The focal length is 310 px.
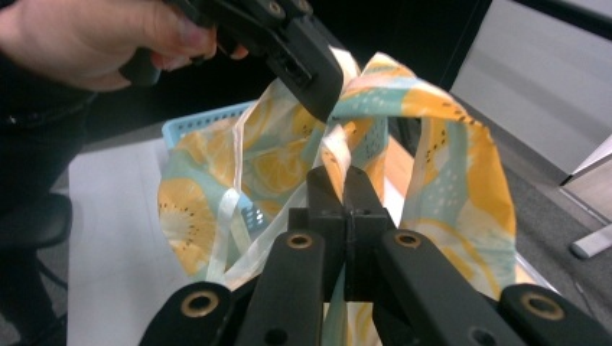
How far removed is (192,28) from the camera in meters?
0.128

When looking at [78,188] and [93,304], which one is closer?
[93,304]

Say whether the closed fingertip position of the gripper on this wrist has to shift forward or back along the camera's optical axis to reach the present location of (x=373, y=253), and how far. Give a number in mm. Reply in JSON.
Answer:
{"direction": "back", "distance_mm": 34}

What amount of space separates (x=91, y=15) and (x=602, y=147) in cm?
185.8

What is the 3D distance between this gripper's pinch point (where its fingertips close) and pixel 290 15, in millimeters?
79

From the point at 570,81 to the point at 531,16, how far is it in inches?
13.20

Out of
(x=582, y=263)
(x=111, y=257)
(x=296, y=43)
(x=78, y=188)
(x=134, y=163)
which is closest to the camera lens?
(x=296, y=43)

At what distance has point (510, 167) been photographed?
5.066 feet

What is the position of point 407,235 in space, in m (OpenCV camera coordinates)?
(0.024, 0.015, 0.073)

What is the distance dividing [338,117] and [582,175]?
196.1 cm

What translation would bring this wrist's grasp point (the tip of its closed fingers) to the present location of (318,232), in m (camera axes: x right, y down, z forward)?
(-0.006, 0.009, -0.032)

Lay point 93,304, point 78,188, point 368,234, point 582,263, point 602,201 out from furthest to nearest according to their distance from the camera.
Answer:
point 602,201
point 582,263
point 78,188
point 93,304
point 368,234

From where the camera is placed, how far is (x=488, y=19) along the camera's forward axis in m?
1.551

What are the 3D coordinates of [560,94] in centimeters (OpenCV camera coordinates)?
(113.0, -34.6, 137.7)

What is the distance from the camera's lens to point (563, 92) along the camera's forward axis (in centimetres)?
136.4

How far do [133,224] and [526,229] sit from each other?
145.3 centimetres

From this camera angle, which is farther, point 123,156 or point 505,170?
point 505,170

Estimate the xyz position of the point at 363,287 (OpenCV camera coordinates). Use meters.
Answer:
(0.015, 0.030, 0.080)

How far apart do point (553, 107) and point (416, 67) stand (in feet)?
2.166

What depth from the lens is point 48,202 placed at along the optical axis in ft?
1.457

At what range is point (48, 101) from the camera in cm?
19.3

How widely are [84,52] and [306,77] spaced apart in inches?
4.69

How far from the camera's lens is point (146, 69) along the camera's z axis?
0.605 feet

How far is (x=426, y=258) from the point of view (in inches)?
2.55

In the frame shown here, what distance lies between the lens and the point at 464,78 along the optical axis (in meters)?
1.765

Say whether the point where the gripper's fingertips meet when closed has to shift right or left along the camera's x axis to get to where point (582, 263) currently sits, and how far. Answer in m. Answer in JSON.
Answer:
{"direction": "right", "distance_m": 1.065}

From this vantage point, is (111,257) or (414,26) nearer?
(111,257)
